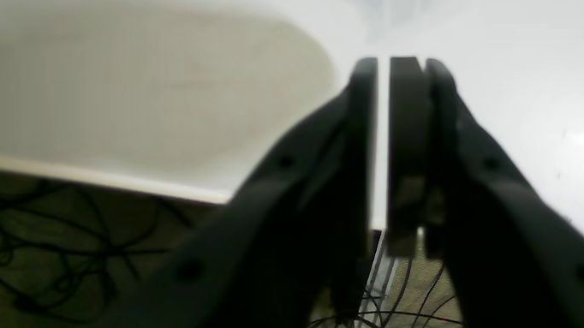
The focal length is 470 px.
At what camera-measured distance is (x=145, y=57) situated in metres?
0.125

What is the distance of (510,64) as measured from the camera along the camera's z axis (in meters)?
0.132

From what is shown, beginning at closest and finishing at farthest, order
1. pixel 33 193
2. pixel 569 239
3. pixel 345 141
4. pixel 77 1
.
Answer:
pixel 569 239 < pixel 345 141 < pixel 77 1 < pixel 33 193

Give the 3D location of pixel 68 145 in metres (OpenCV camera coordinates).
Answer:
(-0.053, -0.005, 0.129)

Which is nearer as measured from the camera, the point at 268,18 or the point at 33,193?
the point at 268,18

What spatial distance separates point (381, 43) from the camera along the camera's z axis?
127 millimetres

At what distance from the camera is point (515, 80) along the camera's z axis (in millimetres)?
133

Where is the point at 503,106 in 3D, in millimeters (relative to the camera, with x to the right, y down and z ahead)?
(66, -18, 135)

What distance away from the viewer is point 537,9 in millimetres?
128

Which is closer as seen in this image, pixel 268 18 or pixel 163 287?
pixel 163 287

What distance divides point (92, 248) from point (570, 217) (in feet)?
2.795

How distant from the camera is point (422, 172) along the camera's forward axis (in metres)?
0.090

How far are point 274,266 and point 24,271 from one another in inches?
36.26

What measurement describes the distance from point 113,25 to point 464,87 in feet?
0.313

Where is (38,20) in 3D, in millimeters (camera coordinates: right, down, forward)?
(-58, -34, 121)

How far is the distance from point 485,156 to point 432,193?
1.4cm

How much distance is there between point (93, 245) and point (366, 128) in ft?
2.836

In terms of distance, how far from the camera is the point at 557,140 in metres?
0.139

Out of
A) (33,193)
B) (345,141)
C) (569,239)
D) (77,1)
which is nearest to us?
(569,239)

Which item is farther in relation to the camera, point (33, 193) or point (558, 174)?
point (33, 193)

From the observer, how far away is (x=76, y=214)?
2.832ft

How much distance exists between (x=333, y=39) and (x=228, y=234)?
0.072 m

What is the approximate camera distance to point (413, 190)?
0.092 m
